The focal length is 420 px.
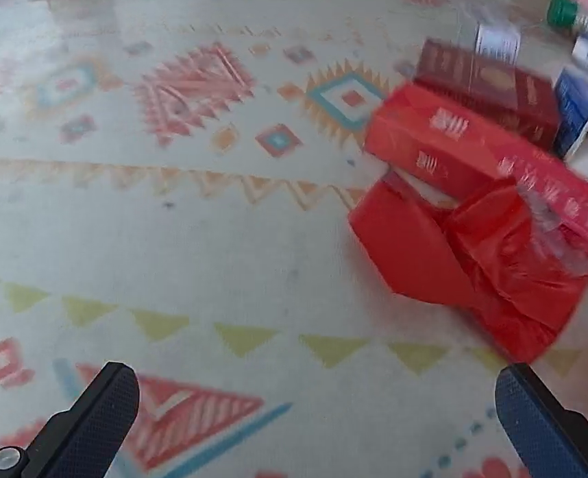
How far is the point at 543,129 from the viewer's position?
20.1 centimetres

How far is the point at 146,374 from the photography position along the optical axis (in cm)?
13.4

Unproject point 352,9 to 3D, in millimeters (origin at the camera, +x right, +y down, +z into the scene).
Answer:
(47, -193, 316)

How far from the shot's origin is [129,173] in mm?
190

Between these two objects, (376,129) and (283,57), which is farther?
(283,57)

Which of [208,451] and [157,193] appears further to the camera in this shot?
[157,193]

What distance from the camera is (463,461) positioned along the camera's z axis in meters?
0.12

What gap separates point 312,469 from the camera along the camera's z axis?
117mm

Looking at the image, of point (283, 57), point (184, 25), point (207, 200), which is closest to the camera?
point (207, 200)

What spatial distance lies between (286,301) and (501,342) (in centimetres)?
8.1

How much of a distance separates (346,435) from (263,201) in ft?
0.33

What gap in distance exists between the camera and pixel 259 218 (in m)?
0.18

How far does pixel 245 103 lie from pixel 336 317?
134mm

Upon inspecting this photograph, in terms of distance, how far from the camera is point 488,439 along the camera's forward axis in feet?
0.40

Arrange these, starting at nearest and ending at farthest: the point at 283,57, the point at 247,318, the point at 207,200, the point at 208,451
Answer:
the point at 208,451
the point at 247,318
the point at 207,200
the point at 283,57

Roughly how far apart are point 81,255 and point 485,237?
160mm

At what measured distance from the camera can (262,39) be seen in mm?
273

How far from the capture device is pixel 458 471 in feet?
0.38

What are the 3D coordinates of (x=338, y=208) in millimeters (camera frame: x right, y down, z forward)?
(19, -13, 181)

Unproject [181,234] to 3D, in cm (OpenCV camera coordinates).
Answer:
(-4.6, -0.2, 17.0)

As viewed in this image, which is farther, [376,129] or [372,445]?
[376,129]

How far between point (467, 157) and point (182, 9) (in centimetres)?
26.8

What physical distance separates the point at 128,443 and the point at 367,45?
0.28 metres
